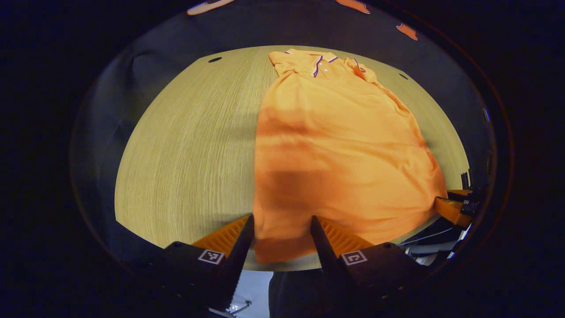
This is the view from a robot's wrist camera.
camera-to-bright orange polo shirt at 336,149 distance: 17.5 centimetres
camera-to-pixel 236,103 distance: 21.9 centimetres
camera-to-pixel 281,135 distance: 18.3 centimetres
